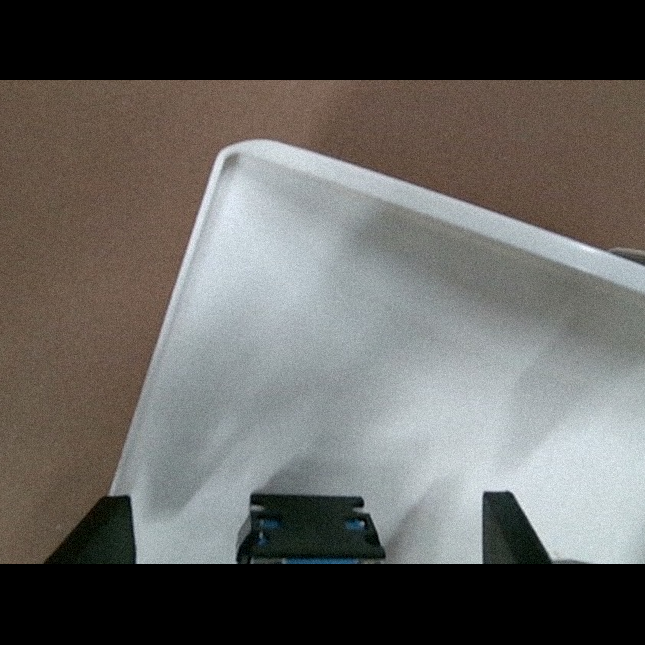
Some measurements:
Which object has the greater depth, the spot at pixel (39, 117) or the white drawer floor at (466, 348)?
the spot at pixel (39, 117)
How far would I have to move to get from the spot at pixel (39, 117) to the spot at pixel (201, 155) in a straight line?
57 mm
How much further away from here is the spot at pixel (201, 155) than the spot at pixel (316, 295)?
63 mm
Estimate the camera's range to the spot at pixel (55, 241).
219 mm
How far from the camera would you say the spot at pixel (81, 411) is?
237 mm
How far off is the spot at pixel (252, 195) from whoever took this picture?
143 mm
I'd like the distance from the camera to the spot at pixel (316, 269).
152 mm
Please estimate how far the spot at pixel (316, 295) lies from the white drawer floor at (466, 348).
45 mm
